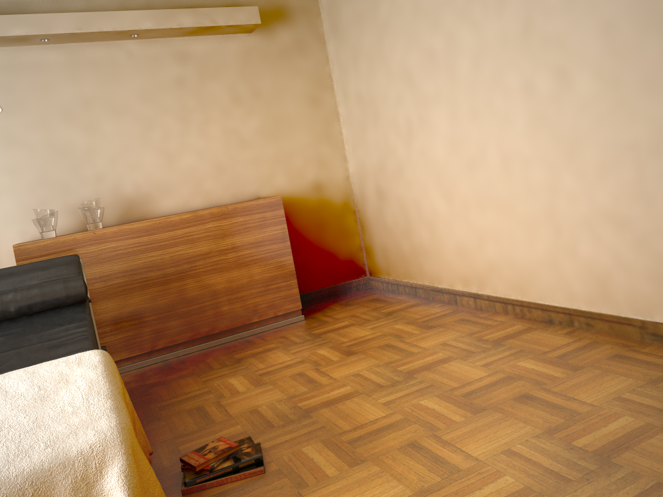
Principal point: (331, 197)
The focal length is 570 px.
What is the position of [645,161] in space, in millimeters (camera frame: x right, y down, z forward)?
(1298, -147, 2366)

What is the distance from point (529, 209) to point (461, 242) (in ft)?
2.13

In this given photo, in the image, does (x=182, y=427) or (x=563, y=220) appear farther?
(x=563, y=220)

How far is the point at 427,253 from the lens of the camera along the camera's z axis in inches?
154

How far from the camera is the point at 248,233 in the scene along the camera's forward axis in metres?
3.89

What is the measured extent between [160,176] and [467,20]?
2.33 m

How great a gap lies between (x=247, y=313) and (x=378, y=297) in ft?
3.40

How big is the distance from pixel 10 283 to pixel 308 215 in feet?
7.46

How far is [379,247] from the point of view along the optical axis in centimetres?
451

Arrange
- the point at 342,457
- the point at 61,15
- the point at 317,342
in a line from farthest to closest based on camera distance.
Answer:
the point at 61,15 → the point at 317,342 → the point at 342,457

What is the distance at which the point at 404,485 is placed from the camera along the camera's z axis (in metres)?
1.72

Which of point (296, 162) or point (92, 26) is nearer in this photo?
point (92, 26)

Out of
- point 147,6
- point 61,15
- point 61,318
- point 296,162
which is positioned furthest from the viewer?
point 296,162

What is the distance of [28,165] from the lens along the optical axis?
3738mm

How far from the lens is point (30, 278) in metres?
2.80

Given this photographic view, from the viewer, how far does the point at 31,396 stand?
1.71 metres

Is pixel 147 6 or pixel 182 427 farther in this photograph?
pixel 147 6

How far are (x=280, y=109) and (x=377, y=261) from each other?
1.43m

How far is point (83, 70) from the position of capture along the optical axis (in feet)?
12.8

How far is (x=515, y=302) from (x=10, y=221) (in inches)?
124

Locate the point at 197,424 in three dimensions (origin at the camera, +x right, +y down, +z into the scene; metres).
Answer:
(-0.58, 0.99, 2.48)

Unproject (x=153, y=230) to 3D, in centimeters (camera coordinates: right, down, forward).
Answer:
(-113, 21, 363)

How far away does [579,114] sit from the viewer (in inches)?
103
